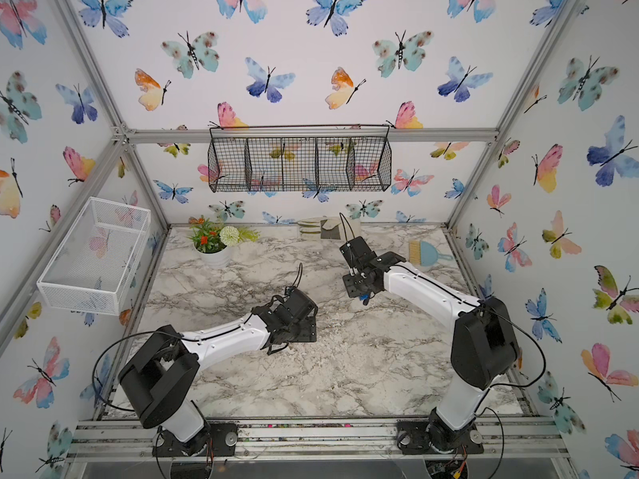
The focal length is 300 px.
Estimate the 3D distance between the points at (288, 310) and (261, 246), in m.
0.53
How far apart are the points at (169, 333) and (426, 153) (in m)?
0.98
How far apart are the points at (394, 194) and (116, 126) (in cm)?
97.6
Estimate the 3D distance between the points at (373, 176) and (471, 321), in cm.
75.2
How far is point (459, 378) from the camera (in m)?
0.53
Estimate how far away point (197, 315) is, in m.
0.98
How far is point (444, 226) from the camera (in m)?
1.26
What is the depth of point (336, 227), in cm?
122.9
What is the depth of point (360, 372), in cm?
86.7
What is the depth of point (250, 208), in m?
1.22
